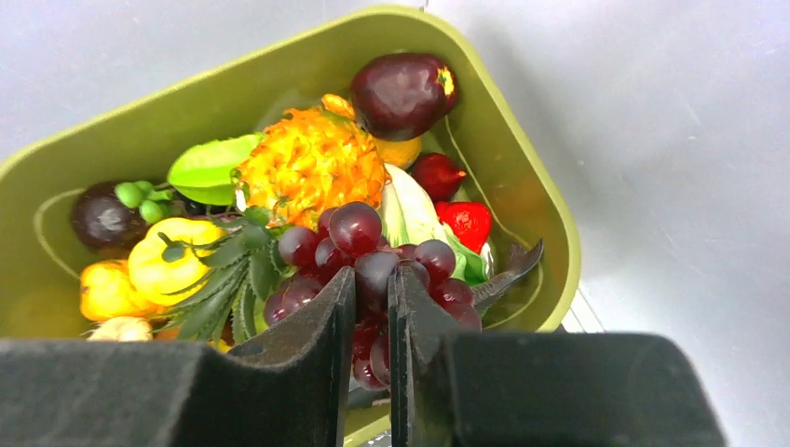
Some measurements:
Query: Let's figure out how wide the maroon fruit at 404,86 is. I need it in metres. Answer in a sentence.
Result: The width of the maroon fruit at 404,86 is 0.07 metres.
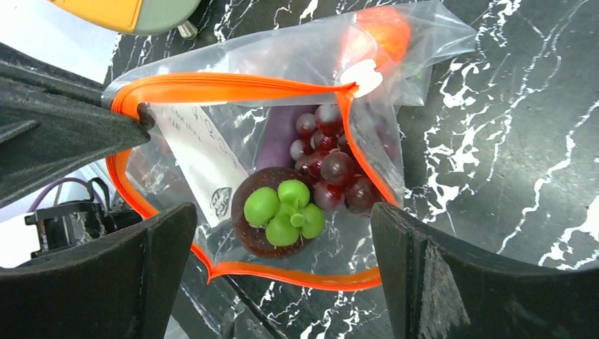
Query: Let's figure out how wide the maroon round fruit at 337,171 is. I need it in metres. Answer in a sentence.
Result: The width of the maroon round fruit at 337,171 is 0.02 metres.
